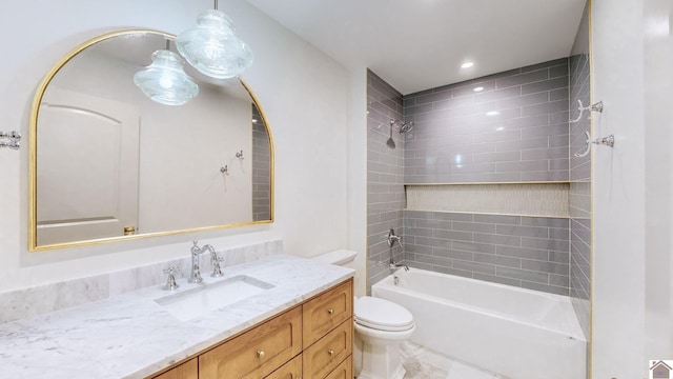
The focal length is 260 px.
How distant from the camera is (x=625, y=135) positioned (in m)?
1.06

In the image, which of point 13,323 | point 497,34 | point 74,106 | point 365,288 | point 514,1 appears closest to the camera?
point 13,323

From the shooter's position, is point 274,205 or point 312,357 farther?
point 274,205

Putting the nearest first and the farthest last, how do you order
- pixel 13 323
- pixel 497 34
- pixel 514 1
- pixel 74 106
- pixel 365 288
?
1. pixel 13 323
2. pixel 74 106
3. pixel 514 1
4. pixel 497 34
5. pixel 365 288

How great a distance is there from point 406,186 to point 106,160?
9.16 ft

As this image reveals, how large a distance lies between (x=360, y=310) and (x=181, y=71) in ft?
6.30

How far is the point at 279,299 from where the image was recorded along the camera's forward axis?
1.06m

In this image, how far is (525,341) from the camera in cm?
192

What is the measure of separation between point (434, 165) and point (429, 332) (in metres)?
1.70

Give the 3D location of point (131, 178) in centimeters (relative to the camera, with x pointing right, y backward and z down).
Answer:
(-93, -119, -5)

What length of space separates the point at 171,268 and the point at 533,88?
3220mm

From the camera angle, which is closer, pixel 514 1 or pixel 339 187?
pixel 514 1

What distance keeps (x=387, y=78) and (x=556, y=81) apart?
1.53 metres

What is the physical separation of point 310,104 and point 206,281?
1.48 metres

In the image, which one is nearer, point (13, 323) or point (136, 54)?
point (13, 323)

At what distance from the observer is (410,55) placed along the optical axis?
2.30m

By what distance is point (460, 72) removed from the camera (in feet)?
8.59

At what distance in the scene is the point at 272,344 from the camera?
3.31 ft

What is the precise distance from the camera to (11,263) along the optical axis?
0.89 meters

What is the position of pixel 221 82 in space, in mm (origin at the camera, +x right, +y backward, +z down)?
(-670, -1524, -621)

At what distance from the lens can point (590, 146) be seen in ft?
5.10

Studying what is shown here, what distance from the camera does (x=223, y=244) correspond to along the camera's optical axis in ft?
4.99

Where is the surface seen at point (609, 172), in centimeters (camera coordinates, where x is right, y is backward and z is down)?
(130, -125, -8)
